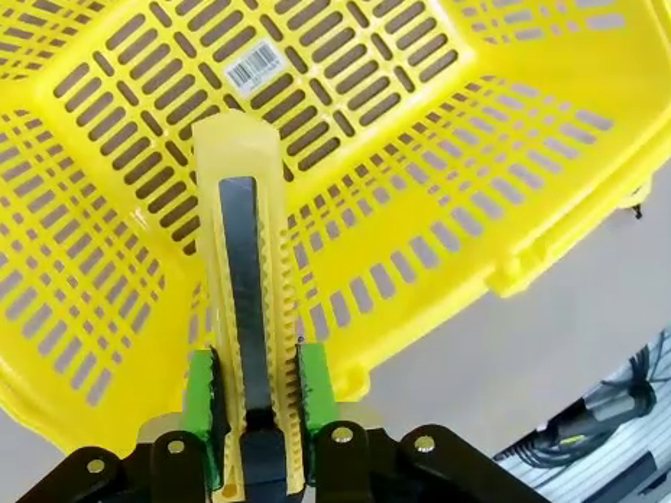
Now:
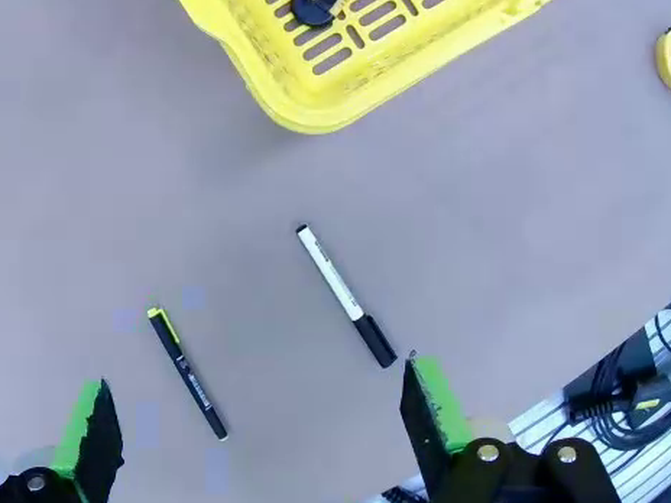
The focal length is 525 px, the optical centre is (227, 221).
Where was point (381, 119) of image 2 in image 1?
hidden
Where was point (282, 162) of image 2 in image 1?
hidden
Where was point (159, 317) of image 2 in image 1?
hidden
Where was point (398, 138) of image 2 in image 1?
hidden
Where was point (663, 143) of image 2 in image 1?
[585, 261]
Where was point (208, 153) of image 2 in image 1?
hidden
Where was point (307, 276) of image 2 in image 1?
hidden
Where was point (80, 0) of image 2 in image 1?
out of view
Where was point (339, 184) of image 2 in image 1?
hidden
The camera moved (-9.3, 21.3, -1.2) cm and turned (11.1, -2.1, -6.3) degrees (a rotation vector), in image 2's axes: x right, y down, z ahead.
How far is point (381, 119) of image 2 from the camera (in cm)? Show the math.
In image 1: hidden, so can't triangulate
Depth ≈ 40.0 cm
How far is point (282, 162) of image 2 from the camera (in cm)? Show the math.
In image 1: hidden, so can't triangulate
Depth ≈ 41.4 cm
